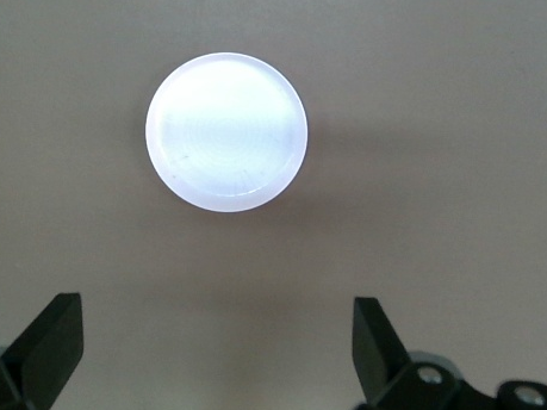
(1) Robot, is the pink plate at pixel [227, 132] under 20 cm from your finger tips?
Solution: No.
